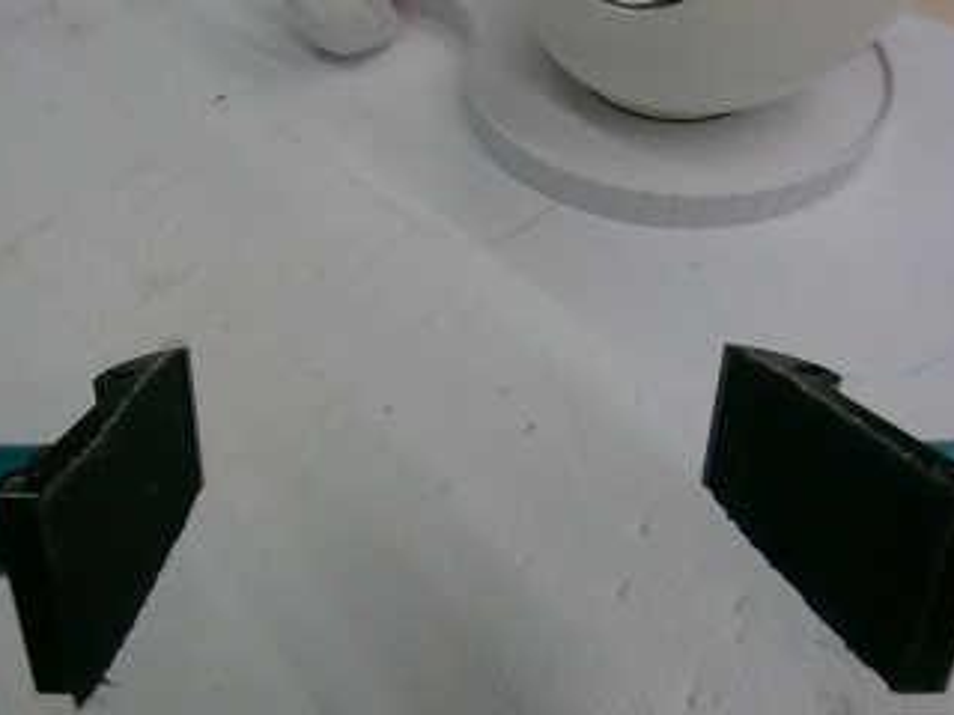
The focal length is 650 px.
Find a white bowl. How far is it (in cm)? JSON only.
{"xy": [690, 58], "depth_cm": 20.3}
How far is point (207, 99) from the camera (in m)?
0.310
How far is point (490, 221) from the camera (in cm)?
24.7
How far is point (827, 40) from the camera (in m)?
0.196
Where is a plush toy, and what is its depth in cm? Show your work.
Pixel: (365, 34)
Edges: (299, 28), (397, 28)
Size in the image = 397 - 299 = 98 px
Actual size: about 4.6 cm
Distance = focal length * actual size / size in the image = 650 * 4.6 / 98 = 30.5 cm
